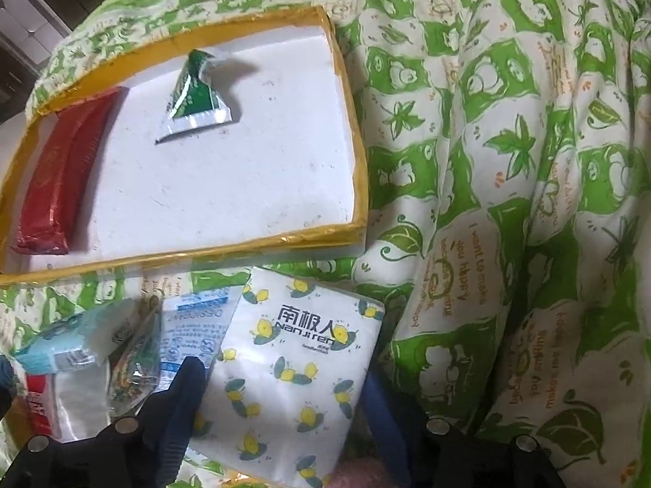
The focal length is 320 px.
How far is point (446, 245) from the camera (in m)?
0.111
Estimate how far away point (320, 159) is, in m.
0.175
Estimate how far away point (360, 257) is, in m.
0.153
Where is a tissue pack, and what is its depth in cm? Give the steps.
Location: (300, 379)
Edge pixels: (214, 357), (357, 403)
Apparent span = √((357 − 214)² + (403 − 357)²) = 150 px
Actual span ≈ 5.1 cm
Distance from the camera = focal length × actual span / apparent span = 320 × 5.1 / 150 = 10.9 cm
